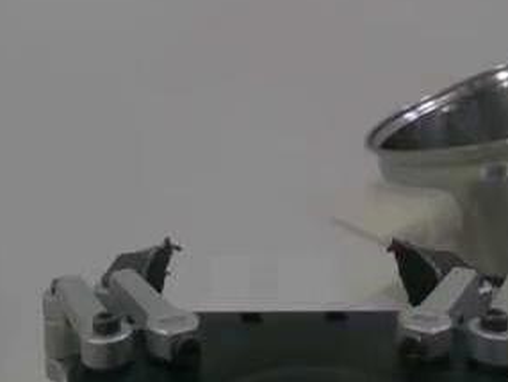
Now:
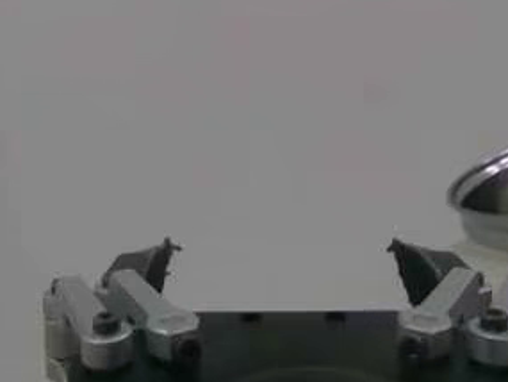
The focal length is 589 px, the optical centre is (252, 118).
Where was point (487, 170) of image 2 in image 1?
[405, 116]
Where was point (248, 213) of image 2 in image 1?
[178, 172]
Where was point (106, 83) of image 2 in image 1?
[25, 43]
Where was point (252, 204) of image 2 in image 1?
[181, 163]
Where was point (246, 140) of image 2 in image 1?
[174, 98]
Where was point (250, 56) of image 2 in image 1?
[175, 13]
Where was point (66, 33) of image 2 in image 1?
out of view
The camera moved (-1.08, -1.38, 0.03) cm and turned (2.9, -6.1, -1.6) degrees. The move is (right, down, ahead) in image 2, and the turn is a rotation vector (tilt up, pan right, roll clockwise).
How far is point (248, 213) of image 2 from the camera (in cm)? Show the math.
In image 1: (178, 172)
Lens distortion: small
With the camera's turn undone = (178, 172) rotated by (-2.9, 6.1, 1.6) degrees = (239, 200)
Shift in y = 200 − 213 = -13 px
Pixels from centre = 200 − 118 = 82 px
Depth = (focal length × move down − pixels from centre × move ahead) ÷ shift = (589 × (-1.38) − 82 × 0.03) ÷ (-13) = (-812.82 − 2.46) ÷ (-13) = -815.28 ÷ (-13) = 62.7 cm
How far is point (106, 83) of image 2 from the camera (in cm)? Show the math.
In image 1: (25, 43)
Lens distortion: small
With the camera's turn undone = (25, 43) rotated by (-2.9, 6.1, 1.6) degrees = (97, 70)
Shift in y = 70 − 83 = -13 px
Pixels from centre = 70 − 118 = -48 px
Depth = (focal length × move down − pixels from centre × move ahead) ÷ shift = (589 × (-1.38) − (-48) × 0.03) ÷ (-13) = (-812.82 − (-1.44)) ÷ (-13) = -811.38 ÷ (-13) = 62.4 cm
